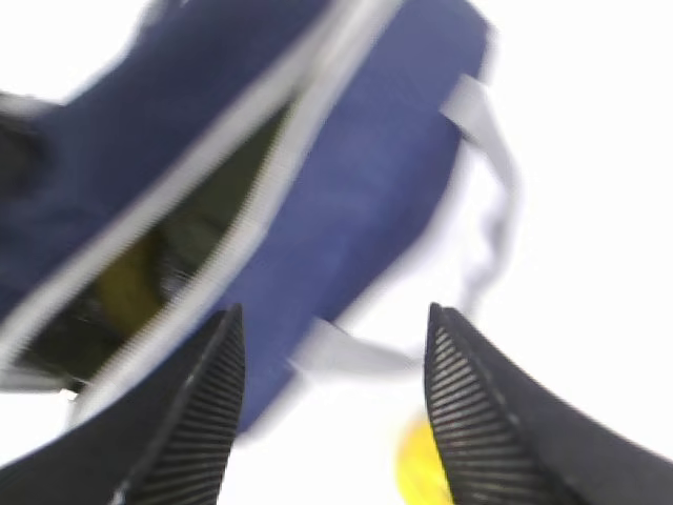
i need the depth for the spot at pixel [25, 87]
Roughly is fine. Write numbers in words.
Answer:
Thirty-six centimetres
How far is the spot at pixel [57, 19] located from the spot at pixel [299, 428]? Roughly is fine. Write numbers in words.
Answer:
Thirty-four centimetres
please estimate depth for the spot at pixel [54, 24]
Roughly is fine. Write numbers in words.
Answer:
Thirty-eight centimetres
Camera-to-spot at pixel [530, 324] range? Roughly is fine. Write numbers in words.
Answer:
Thirty-four centimetres
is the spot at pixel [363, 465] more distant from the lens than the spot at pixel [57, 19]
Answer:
No
